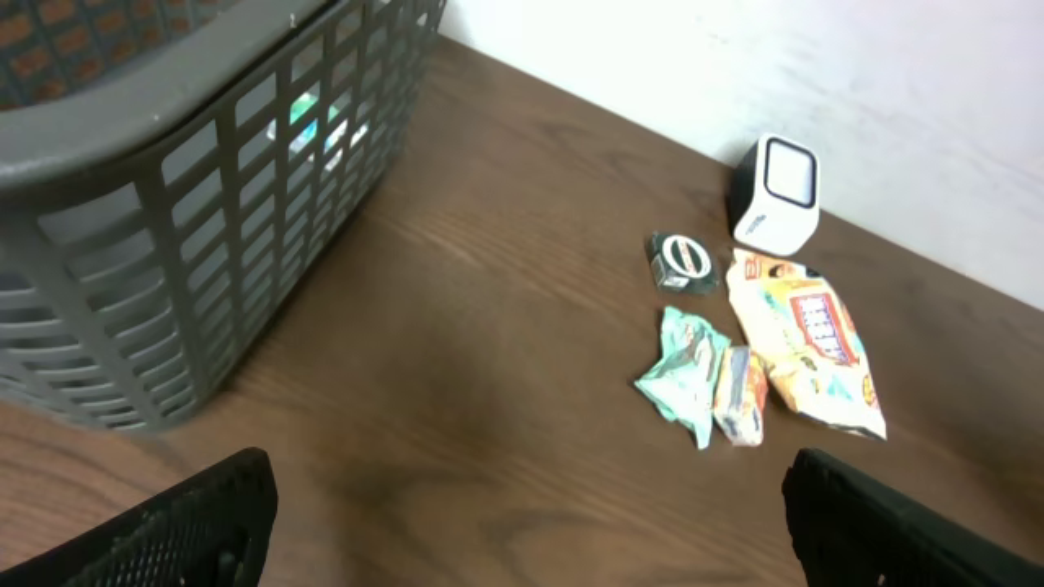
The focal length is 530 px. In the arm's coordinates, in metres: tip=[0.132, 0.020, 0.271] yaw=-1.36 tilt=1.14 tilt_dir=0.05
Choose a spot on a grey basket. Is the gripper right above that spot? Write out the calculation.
Grey basket: pixel (196, 212)
Spot straight below the gripper: below the picture
Gap right in the picture ≈ -0.101 m
Gap up in the picture ≈ 0.110 m
Picture right, in the arm's axes = (cos(yaw), sin(yaw)) = (cos(-1.36), sin(-1.36)) = (0.209, -0.978)
Picture up, in the arm's axes = (-sin(yaw), cos(yaw)) = (0.978, 0.209)
Move = gap right × picture right + gap up × picture up = -0.101 × (0.209, -0.978) + 0.110 × (0.978, 0.209) = (0.086, 0.122) m
New position = tip + move = (0.132, 0.020) + (0.086, 0.122) = (0.218, 0.142) m
Distance to move = √(0.086² + 0.122²) = 0.149 m
Lined up (within 0.02 m)? 0.149 ≥ 0.02, so no
